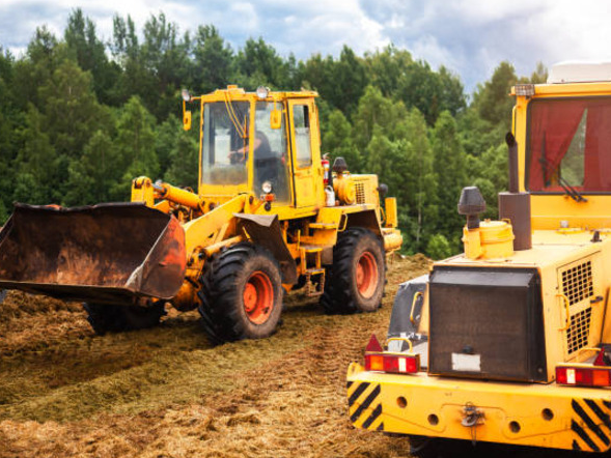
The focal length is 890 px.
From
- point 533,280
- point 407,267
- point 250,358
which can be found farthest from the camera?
point 407,267

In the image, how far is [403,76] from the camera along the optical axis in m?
67.6

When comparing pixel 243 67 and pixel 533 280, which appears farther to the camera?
pixel 243 67

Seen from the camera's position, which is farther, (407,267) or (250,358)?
(407,267)

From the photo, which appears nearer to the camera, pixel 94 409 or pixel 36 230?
pixel 94 409

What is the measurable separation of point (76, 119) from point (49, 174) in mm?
3965

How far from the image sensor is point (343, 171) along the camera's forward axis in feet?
41.3

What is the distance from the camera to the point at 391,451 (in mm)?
6094

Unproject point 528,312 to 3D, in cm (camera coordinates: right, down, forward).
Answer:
(129, 48, 513)

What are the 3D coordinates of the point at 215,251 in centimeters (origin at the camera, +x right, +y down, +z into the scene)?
(-102, 25, 1004)

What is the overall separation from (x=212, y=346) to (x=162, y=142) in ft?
119

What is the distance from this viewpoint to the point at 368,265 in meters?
12.6

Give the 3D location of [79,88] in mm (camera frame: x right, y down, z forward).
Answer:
(-11795, -7332, 46214)

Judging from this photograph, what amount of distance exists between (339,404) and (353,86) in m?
54.0

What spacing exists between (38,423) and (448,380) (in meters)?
3.71

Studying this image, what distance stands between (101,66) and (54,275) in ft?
166

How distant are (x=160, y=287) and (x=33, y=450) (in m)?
2.40

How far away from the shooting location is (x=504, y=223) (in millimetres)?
5680

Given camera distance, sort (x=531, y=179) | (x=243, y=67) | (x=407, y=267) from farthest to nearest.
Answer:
1. (x=243, y=67)
2. (x=407, y=267)
3. (x=531, y=179)

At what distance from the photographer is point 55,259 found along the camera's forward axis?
974 centimetres

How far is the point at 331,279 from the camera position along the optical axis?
38.8 feet

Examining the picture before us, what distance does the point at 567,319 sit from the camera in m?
5.39

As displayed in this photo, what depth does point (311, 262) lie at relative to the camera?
11797 mm
